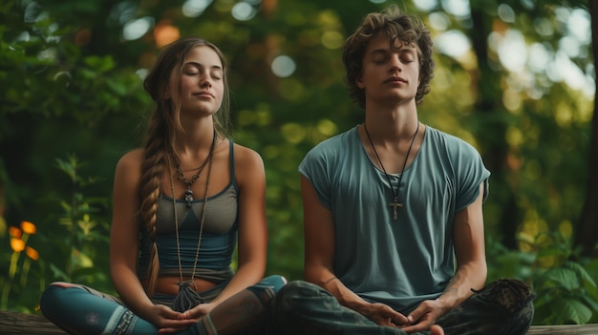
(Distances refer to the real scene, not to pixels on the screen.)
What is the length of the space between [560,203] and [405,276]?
6.29 metres

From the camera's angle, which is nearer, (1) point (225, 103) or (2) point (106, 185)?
(1) point (225, 103)

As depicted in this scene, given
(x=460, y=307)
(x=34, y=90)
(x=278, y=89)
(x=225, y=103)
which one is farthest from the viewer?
(x=278, y=89)

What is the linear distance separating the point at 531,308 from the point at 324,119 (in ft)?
18.1

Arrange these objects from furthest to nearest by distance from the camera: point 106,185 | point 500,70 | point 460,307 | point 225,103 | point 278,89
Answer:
point 278,89 → point 500,70 → point 106,185 → point 225,103 → point 460,307

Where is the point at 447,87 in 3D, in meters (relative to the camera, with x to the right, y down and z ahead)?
(2.45, -1.32, 13.62)

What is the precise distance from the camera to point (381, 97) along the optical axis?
11.8 ft

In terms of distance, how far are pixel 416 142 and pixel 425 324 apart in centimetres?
86

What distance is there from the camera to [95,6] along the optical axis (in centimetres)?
730

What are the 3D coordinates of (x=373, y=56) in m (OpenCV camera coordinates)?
(0.33, -0.48, 3.61)

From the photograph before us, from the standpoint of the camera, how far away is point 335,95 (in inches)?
325

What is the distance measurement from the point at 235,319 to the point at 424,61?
147 cm

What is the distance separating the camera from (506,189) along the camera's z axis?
8164 millimetres

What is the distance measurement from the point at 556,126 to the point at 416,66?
555cm

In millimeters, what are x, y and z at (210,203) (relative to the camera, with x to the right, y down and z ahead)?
(-385, 158, 3600)

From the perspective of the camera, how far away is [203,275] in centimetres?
359

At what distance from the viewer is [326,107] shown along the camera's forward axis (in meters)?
8.48

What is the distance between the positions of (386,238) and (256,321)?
72cm

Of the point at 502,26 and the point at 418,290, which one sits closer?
the point at 418,290

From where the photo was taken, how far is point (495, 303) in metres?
3.20

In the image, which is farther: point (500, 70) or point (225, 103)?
point (500, 70)

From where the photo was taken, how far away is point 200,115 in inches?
143

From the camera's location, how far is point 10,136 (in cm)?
862
